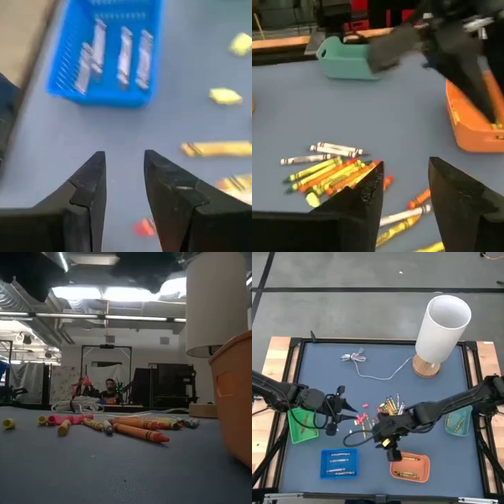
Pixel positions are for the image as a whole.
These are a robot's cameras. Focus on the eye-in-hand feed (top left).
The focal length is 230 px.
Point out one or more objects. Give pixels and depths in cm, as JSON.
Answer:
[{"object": "blue tray", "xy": [110, 52], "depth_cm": 30.5}]

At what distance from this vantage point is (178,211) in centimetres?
6.9

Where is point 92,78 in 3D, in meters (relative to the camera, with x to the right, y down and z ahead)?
(-0.043, -0.062, 0.292)

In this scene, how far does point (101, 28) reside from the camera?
12.34 inches

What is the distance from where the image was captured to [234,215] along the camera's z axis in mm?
45

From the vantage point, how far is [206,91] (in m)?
0.269

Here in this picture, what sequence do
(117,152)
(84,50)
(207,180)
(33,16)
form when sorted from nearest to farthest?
(207,180)
(117,152)
(84,50)
(33,16)

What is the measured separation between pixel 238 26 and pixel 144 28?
0.113 m

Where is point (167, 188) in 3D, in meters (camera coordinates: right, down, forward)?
(0.013, 0.020, 0.076)

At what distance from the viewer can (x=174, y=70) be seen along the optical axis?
0.928 feet

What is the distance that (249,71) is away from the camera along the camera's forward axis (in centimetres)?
26.9

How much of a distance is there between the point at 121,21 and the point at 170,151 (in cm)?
18.9

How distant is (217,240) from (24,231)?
0.128ft

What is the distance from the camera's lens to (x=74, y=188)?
0.068 meters

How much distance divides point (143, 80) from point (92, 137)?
9.1cm

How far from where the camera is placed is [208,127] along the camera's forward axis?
256mm

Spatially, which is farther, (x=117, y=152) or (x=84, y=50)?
(x=84, y=50)

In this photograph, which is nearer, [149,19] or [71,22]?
[71,22]
